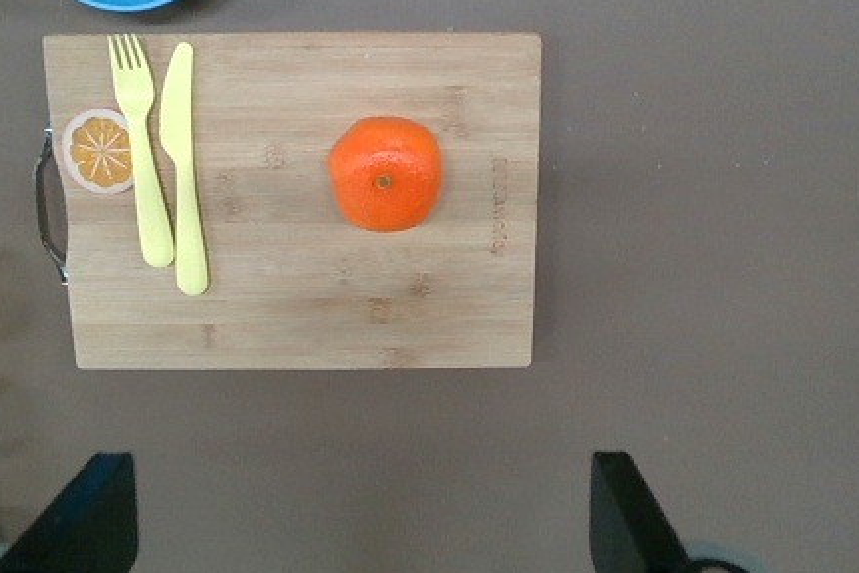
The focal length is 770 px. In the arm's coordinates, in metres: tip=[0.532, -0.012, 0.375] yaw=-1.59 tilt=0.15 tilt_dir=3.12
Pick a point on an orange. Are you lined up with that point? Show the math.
Orange: at (388, 160)
Spot straight below the gripper: (396, 158)
Gap right in the image ≈ -0.005 m
Gap up in the image ≈ -0.001 m
Image right, in the arm's axes = (cos(yaw), sin(yaw)) = (cos(-1.59), sin(-1.59)) = (-0.019, -1.000)
Image up, in the arm's axes = (-sin(yaw), cos(yaw)) = (1.000, -0.019)
Move = gap right · image right + gap up · image up = -0.005 · (-0.019, -1.000) + (-0.001) · (1.000, -0.019) = (-0.001, 0.005) m
Target = tip + move = (0.532, -0.012) + (-0.001, 0.005) = (0.531, -0.007) m
Length of the move = √((-0.001)² + 0.005²) = 0.005 m
Lined up (within 0.02 m)? 0.005 < 0.02, so yes
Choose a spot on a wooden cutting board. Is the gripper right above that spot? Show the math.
Wooden cutting board: at (313, 289)
Spot straight below the gripper: (396, 158)
Gap right in the image ≈ -0.062 m
Gap up in the image ≈ -0.104 m
Image right, in the arm's axes = (cos(yaw), sin(yaw)) = (cos(-1.59), sin(-1.59)) = (-0.019, -1.000)
Image up, in the arm's axes = (-sin(yaw), cos(yaw)) = (1.000, -0.019)
Move = gap right · image right + gap up · image up = -0.062 · (-0.019, -1.000) + (-0.104) · (1.000, -0.019) = (-0.103, 0.064) m
Target = tip + move = (0.532, -0.012) + (-0.103, 0.064) = (0.429, 0.052) m
Length of the move = √((-0.103)² + 0.064²) = 0.121 m
Lined up (within 0.02 m)? 0.121 ≥ 0.02, so no
